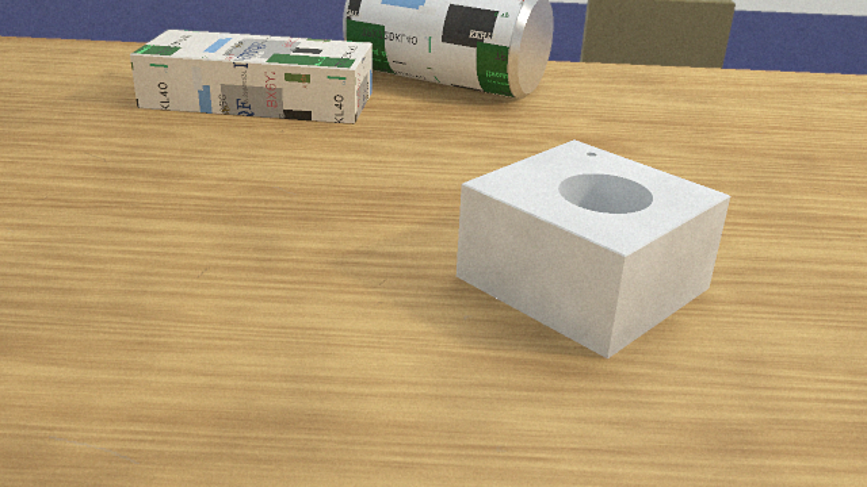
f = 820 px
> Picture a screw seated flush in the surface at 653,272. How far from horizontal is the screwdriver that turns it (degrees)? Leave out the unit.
0
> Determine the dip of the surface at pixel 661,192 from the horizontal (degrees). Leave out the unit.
0
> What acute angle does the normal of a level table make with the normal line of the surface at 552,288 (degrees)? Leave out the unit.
90
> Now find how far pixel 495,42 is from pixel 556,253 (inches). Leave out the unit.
9.2
